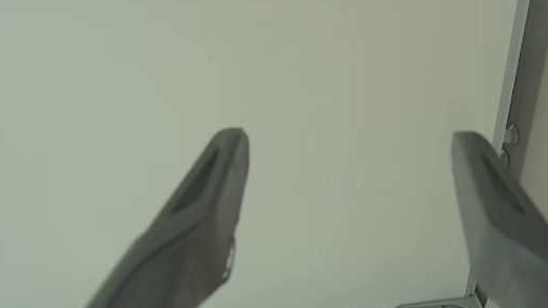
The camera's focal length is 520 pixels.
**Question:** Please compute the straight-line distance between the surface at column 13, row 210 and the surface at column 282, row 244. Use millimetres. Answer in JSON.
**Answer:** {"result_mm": 452}

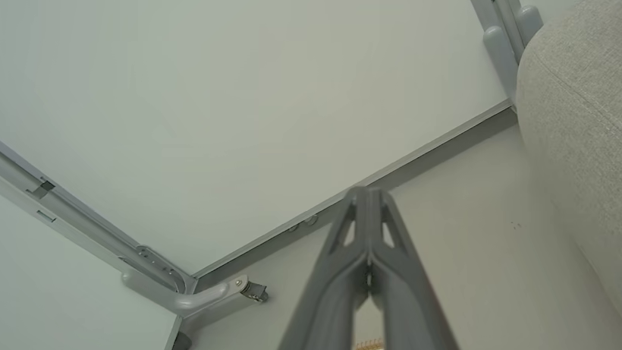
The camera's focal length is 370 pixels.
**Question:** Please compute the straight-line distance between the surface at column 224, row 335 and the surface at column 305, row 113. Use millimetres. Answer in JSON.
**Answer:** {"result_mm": 569}

